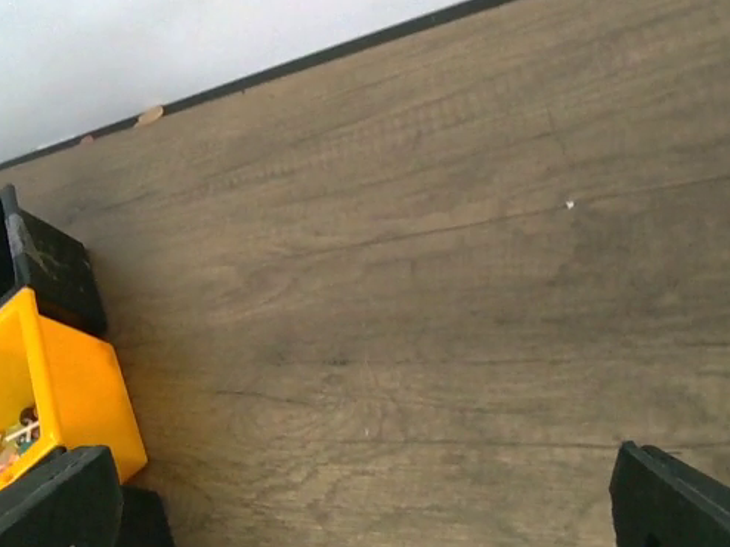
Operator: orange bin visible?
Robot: Yes.
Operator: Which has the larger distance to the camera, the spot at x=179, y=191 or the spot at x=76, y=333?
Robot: The spot at x=179, y=191 is more distant.
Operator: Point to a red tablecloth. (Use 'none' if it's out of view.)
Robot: none
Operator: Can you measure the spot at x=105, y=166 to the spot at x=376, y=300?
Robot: Approximately 33.6 centimetres.
